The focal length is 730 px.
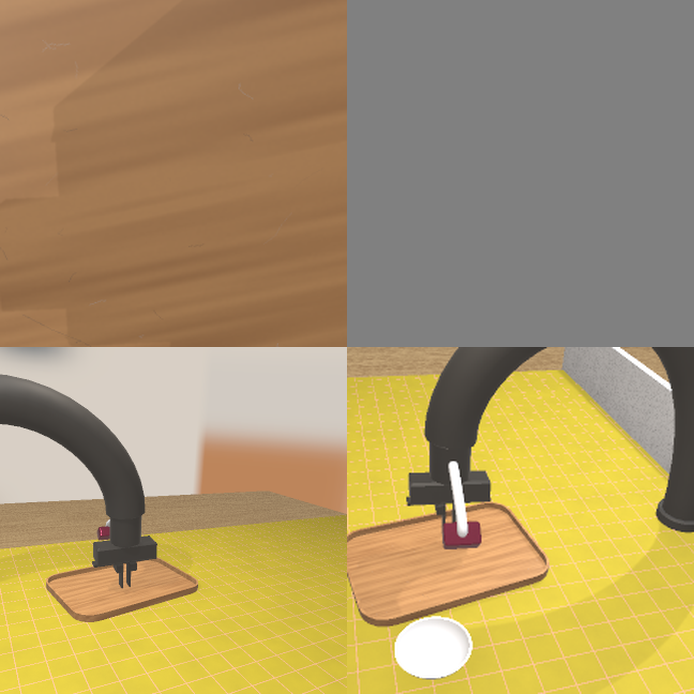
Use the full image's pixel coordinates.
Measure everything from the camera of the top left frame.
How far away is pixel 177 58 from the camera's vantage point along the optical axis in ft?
0.313

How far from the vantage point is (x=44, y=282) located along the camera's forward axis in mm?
115

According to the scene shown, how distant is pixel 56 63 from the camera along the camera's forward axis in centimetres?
9.5

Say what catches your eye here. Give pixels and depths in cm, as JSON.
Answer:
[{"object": "tray", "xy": [156, 216], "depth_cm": 10.9}]

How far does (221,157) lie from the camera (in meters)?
0.104

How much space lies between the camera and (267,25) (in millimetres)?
94

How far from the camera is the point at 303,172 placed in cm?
10.6

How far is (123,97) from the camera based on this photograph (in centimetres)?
9.8

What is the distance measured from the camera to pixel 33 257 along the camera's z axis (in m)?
0.112
